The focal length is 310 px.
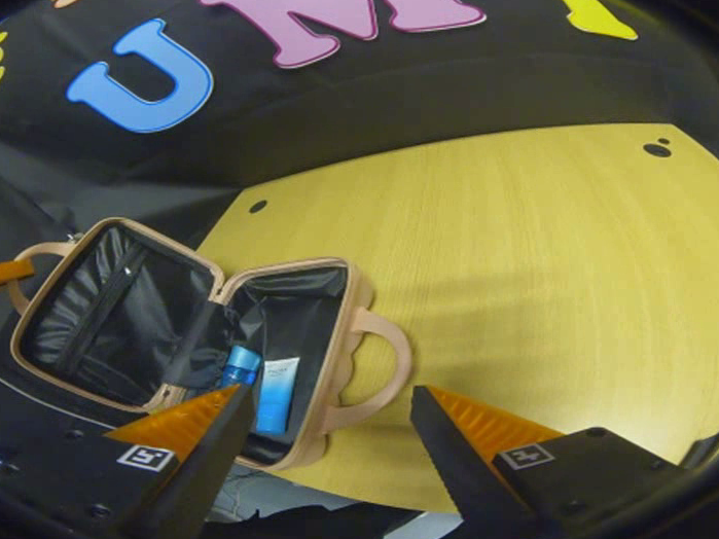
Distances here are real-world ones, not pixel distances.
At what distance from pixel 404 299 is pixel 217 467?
32.3cm

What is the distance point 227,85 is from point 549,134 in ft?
2.137

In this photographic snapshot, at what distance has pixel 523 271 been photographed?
330 mm

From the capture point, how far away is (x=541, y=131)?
469 millimetres

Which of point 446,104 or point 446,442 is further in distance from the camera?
point 446,104

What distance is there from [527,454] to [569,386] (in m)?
0.225

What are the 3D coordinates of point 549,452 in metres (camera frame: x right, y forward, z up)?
(0.065, 0.065, -0.064)

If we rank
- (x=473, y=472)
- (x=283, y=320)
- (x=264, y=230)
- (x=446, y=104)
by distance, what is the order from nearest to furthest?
(x=473, y=472)
(x=283, y=320)
(x=446, y=104)
(x=264, y=230)

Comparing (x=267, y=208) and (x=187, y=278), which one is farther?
(x=267, y=208)

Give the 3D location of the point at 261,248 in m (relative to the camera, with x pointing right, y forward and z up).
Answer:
(-0.197, 0.612, 0.050)

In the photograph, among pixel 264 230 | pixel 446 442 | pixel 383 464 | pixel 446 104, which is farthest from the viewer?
pixel 264 230

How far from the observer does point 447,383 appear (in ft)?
0.941

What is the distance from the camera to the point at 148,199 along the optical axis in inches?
25.65

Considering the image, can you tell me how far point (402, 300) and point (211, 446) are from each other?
1.055 feet

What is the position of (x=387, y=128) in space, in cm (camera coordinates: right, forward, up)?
(6.7, 58.5, 33.6)

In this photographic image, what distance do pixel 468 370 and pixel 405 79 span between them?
54.2 cm

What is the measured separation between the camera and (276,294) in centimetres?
43.3

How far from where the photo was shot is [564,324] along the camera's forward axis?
0.867 feet

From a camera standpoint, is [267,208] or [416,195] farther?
[267,208]

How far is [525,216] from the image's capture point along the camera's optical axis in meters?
0.378

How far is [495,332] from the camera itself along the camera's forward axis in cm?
29.9

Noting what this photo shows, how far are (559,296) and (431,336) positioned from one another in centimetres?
15.9

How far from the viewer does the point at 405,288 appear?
0.394 m
